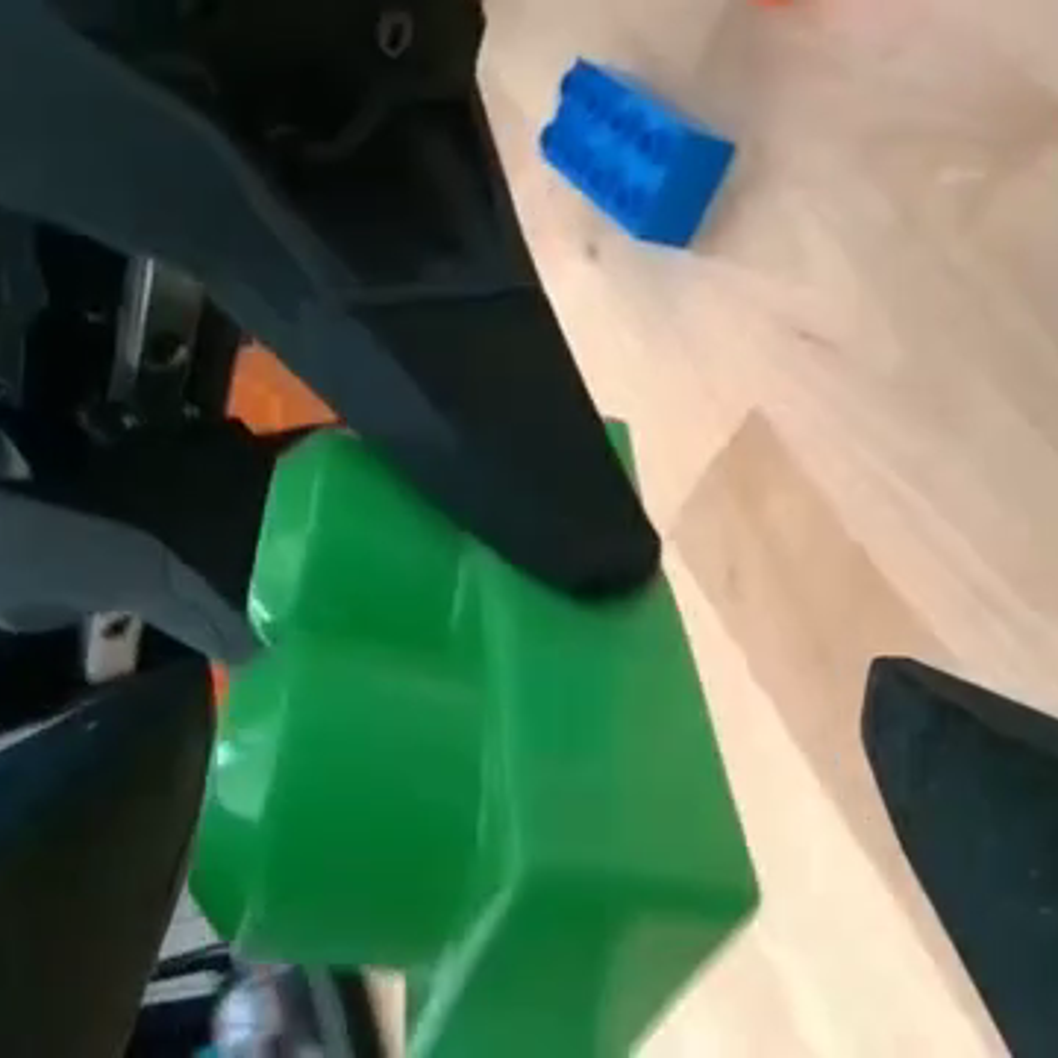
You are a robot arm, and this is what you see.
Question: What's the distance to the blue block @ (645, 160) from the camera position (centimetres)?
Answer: 26.6 cm

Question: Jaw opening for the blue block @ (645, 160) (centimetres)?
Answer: 3.2 cm

